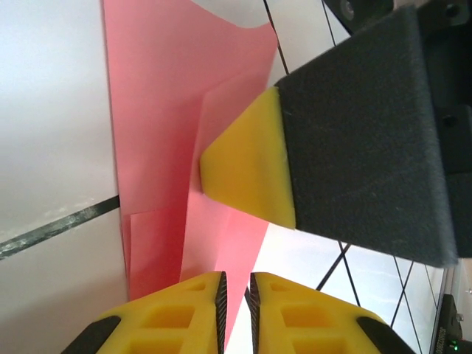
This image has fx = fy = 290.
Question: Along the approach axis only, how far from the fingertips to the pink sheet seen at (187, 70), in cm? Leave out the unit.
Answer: 7.1

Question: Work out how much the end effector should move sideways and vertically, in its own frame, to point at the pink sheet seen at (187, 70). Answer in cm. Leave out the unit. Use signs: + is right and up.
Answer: [-2.3, 5.8]

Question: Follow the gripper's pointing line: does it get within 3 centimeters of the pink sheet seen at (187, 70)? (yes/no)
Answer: no

